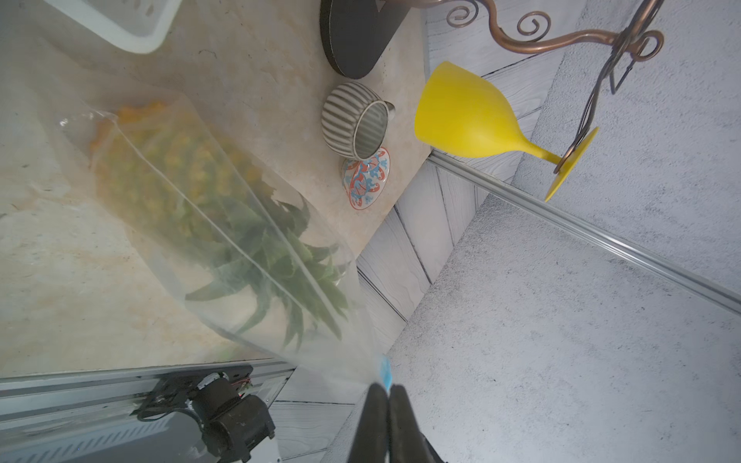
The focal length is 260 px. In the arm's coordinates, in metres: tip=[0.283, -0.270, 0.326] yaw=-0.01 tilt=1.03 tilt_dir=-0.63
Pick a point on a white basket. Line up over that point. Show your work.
White basket: pixel (132, 23)
Spot straight below the gripper: (48, 102)
Error right in the image ≈ 0.060 m
Error up in the image ≈ 0.044 m
Image right, in the arm's axes = (cos(yaw), sin(yaw)) = (cos(-0.01), sin(-0.01)) = (1.000, -0.010)
Image up, in the arm's axes = (-sin(yaw), cos(yaw)) = (0.010, 1.000)
Move = error right * image right + error up * image up = 0.060 * (1.000, -0.010) + 0.044 * (0.010, 1.000) = (0.060, 0.043) m
Goal = tip + move = (0.283, -0.270) + (0.060, 0.043) = (0.343, -0.227) m
Distance to move = sqrt(0.060^2 + 0.043^2) = 0.074 m
Lined up to begin with (within 0.02 m)? 0.074 >= 0.02, so no
